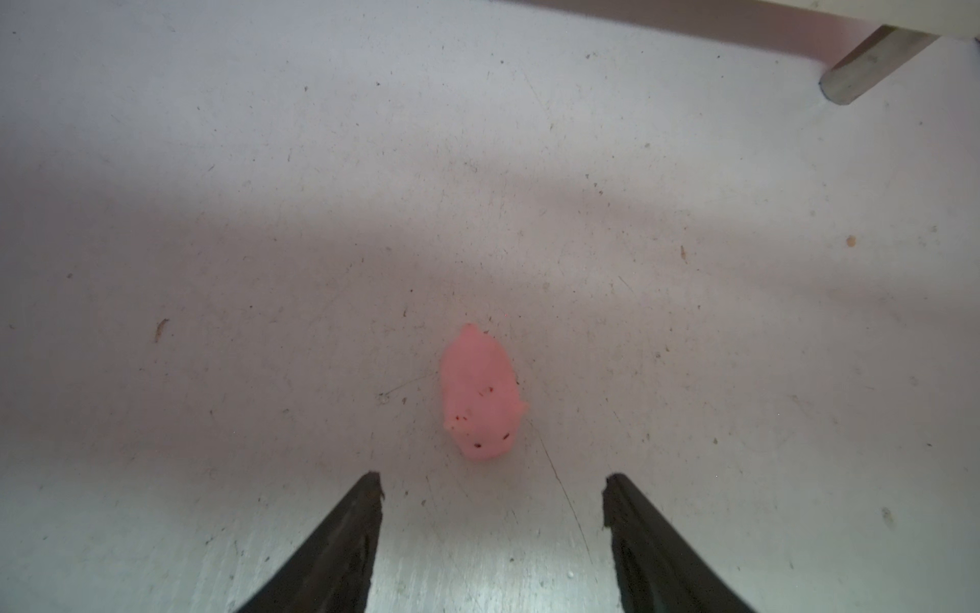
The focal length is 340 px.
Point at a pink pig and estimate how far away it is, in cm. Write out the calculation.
Pixel: (485, 407)
Endpoints: (443, 406), (515, 376)
Size in the image = √((515 − 443)² + (406 − 376)²) = 78 px
Physical size ≈ 3.0 cm
Distance = focal length × physical size ÷ size in the image = 340 × 3.0 ÷ 78 = 13.1 cm
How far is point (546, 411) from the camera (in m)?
0.156
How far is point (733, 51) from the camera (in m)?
0.223
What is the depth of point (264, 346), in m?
0.146
